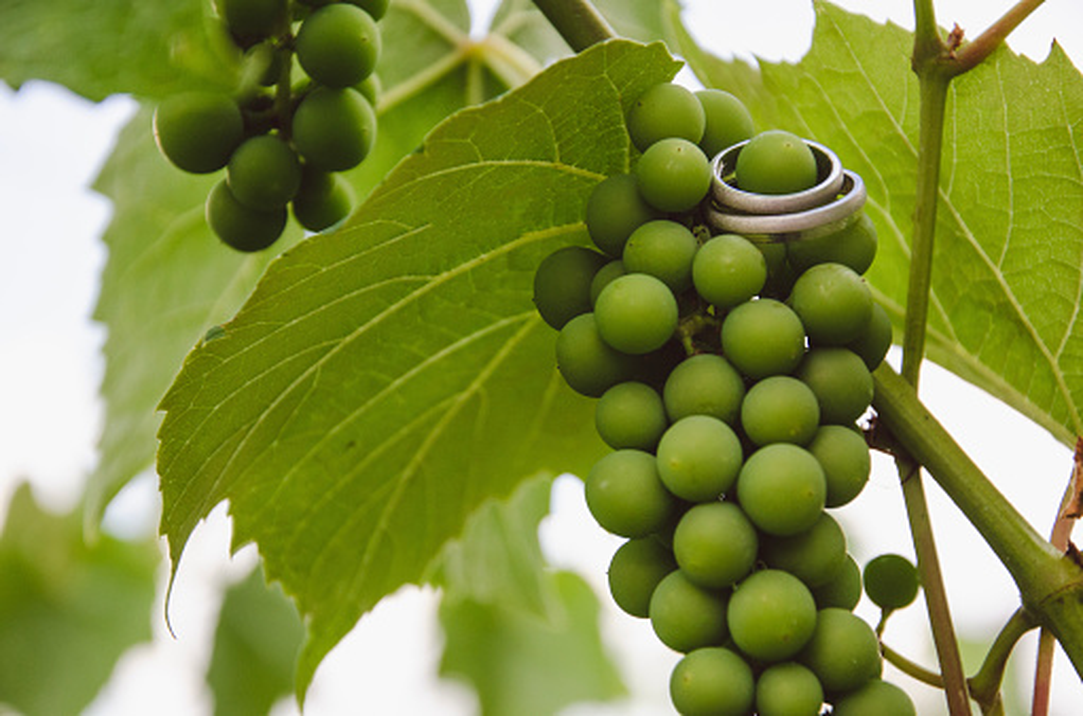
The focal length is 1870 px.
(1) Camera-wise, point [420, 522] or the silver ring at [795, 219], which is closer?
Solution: silver ring at [795, 219]
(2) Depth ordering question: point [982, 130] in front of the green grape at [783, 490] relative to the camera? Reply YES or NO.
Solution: NO
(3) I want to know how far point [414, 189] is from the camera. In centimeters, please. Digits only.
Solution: 28.5
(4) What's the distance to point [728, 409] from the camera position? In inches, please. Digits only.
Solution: 9.8
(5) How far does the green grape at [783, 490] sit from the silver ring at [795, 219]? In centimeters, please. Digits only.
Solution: 4.0
